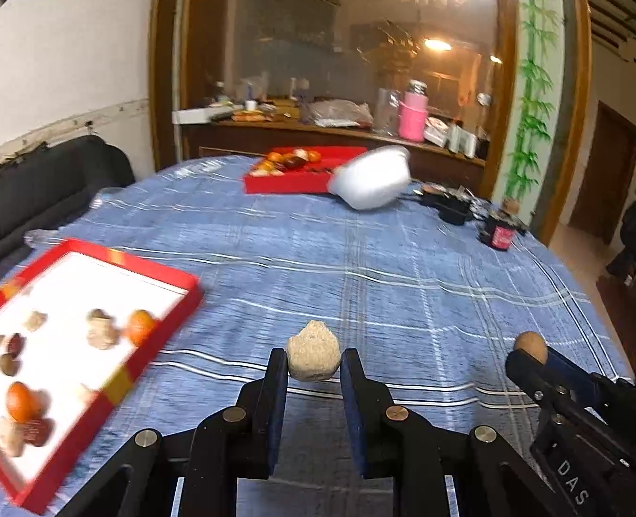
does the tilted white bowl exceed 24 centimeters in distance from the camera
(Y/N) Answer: Y
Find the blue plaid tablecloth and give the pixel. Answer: (377,280)
